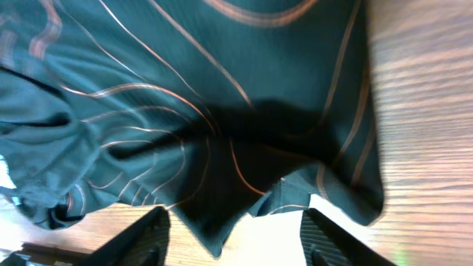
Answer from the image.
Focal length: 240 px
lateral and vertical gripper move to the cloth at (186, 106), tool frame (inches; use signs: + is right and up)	[-1.1, 1.1]
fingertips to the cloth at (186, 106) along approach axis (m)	0.058
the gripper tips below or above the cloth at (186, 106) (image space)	below
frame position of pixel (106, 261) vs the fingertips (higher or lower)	lower
